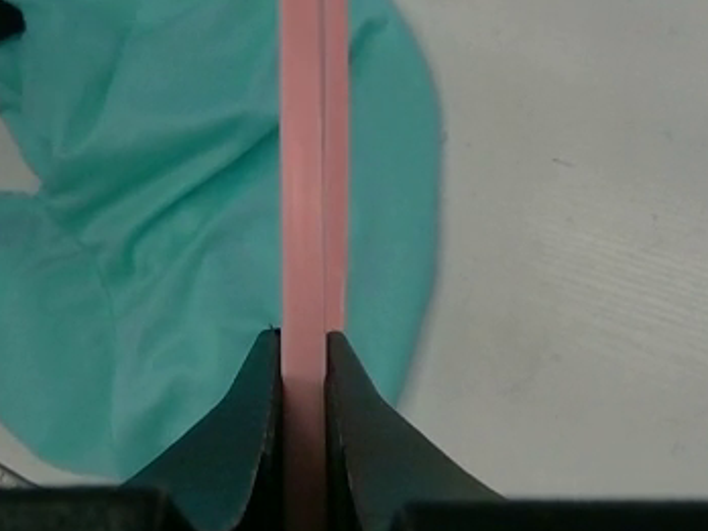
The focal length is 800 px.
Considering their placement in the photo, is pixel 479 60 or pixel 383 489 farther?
pixel 479 60

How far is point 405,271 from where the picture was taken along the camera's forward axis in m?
0.41

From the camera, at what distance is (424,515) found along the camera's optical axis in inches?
1.44

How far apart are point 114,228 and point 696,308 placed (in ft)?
0.99

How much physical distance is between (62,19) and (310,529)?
46.5cm

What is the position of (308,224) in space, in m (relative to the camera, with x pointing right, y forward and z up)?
(-0.007, 0.124, 0.006)

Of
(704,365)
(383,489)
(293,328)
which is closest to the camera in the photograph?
(383,489)

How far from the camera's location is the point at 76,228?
44.6 centimetres

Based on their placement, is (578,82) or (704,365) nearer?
(704,365)

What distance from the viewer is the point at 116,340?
435 mm

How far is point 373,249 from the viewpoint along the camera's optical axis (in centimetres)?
41.2

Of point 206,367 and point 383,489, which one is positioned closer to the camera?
point 383,489

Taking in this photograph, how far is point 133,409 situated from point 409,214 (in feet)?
0.58

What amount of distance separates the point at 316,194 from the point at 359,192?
295 millimetres

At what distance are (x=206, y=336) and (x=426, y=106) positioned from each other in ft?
0.55

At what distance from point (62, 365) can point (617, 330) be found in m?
0.30

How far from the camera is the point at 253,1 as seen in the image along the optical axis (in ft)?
1.45

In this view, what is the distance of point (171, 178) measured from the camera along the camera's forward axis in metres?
0.43

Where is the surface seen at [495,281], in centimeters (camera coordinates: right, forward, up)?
(7.2, 41.3, -0.8)

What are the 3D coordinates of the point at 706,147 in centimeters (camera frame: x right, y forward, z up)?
(17.3, 39.6, 5.8)

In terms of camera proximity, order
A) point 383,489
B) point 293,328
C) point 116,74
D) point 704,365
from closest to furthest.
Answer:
point 383,489 < point 293,328 < point 704,365 < point 116,74

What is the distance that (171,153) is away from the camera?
1.388ft

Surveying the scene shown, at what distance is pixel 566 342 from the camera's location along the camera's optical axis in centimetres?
39.8
